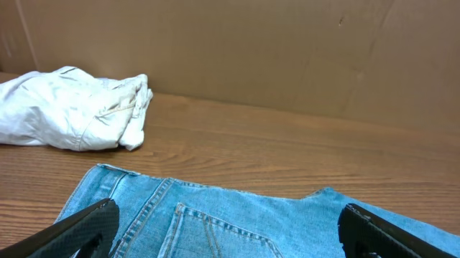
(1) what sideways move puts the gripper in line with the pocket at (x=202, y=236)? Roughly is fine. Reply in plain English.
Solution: It comes to 0.03 m to the left.
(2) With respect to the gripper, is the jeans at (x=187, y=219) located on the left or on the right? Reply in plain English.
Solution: Hmm, left.
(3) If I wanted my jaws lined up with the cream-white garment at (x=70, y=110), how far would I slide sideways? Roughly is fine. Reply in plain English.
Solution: 0.25 m to the left to line up with the cream-white garment.
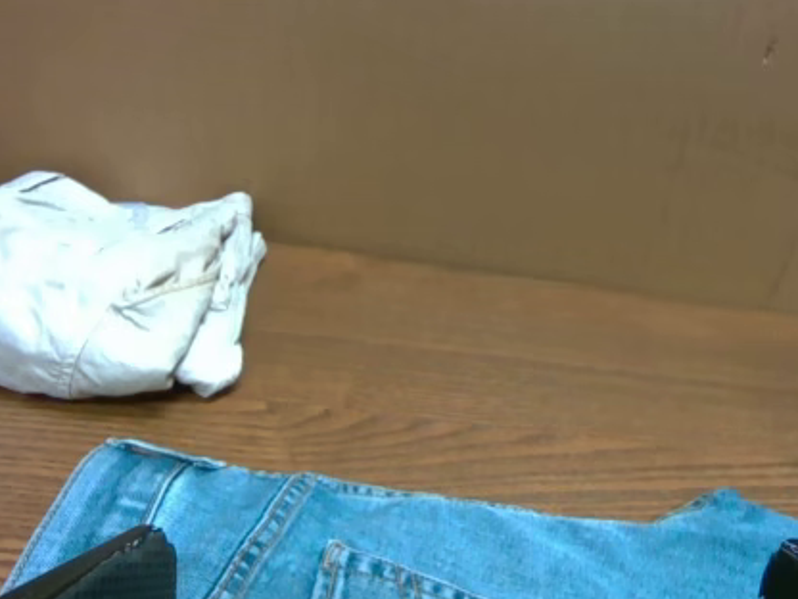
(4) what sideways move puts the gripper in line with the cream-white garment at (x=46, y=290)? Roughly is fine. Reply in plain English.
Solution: It comes to 0.25 m to the left.
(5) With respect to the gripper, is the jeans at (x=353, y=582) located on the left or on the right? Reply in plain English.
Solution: Hmm, left.
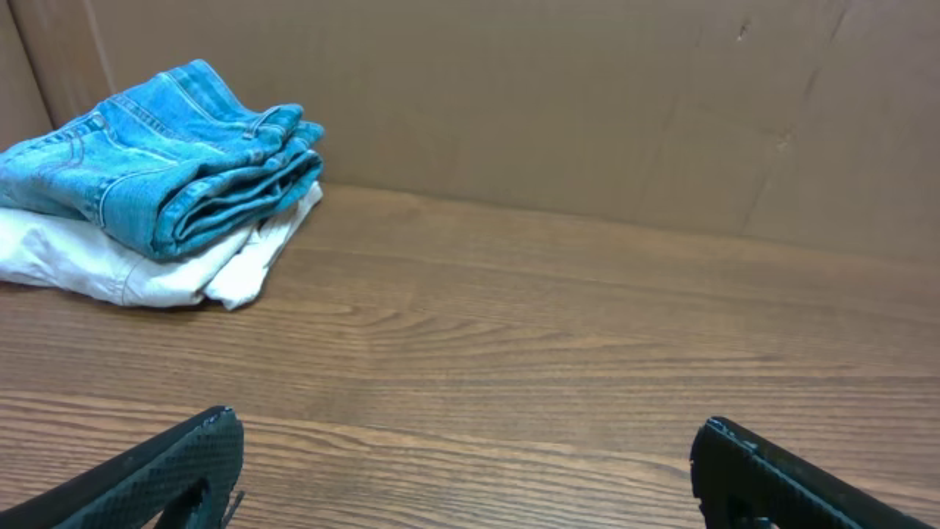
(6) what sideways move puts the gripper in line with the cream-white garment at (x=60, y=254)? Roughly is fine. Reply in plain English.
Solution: It comes to 0.30 m to the left.
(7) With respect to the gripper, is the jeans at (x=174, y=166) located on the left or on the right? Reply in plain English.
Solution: Hmm, left.
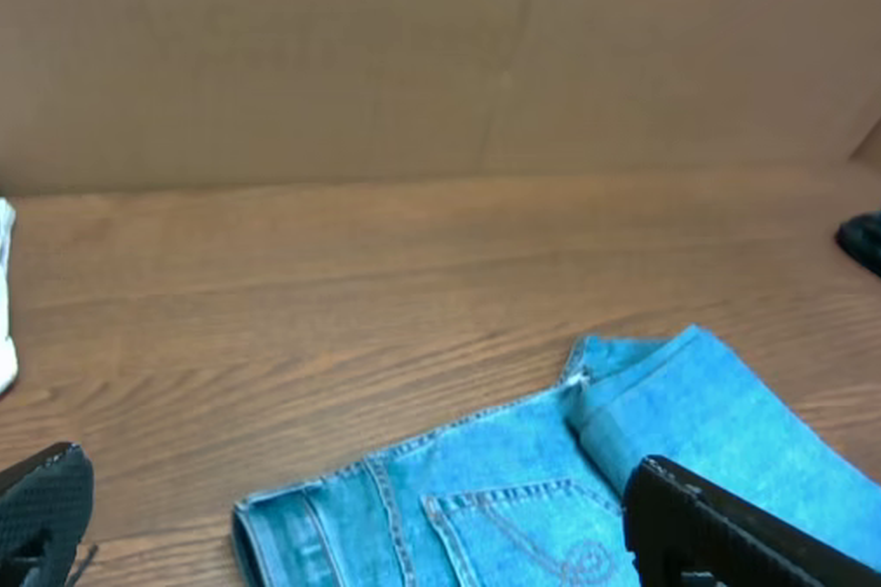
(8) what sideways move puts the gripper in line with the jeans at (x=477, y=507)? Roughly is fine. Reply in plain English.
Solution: It comes to 0.07 m to the right.
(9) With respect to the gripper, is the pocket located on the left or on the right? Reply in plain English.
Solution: Hmm, right.
